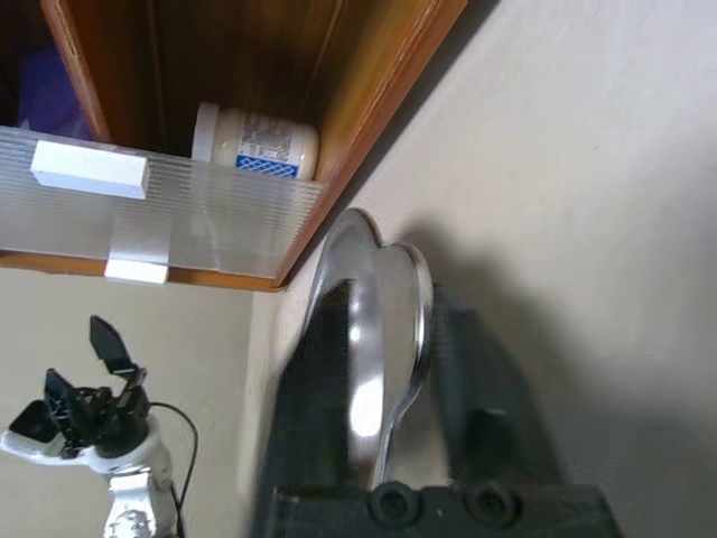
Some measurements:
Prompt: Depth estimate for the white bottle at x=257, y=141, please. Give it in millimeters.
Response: Approx. 347 millimeters

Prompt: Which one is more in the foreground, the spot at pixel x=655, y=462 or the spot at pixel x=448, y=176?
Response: The spot at pixel x=655, y=462

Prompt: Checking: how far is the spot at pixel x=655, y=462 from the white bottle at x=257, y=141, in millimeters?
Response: Approx. 322 millimeters

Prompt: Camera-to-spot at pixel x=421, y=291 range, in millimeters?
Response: Approx. 93 millimeters

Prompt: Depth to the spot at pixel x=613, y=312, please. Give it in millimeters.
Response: Approx. 107 millimeters

